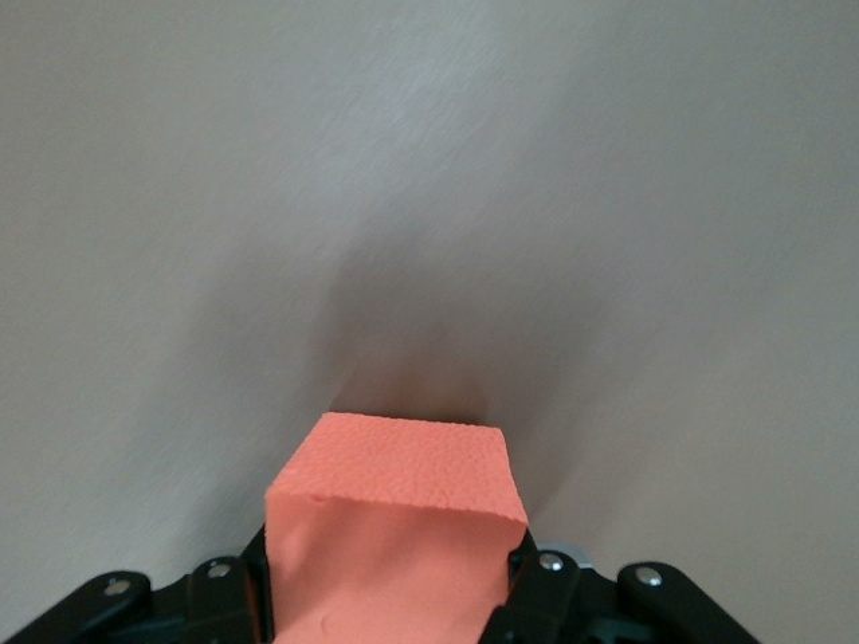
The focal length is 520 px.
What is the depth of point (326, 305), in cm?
16.7
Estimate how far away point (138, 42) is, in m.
0.151
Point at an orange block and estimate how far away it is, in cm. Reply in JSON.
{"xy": [395, 517], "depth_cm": 11.1}
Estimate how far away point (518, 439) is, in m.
0.179
